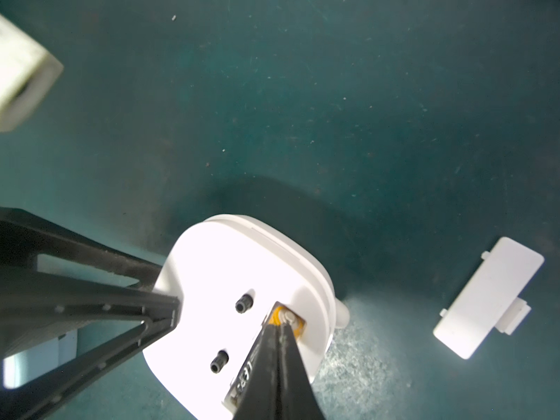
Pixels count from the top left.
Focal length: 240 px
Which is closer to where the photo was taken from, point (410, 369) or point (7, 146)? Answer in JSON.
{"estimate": "point (410, 369)"}
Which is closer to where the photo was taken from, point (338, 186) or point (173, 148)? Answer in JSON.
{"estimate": "point (338, 186)"}
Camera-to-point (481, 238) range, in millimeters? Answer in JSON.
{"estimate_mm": 125}
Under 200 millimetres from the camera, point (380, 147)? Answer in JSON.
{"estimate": true}
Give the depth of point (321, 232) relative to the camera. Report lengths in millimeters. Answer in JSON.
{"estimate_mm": 143}
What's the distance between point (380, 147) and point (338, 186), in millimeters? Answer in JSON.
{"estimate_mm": 30}
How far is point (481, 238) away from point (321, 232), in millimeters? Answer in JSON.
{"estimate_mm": 80}
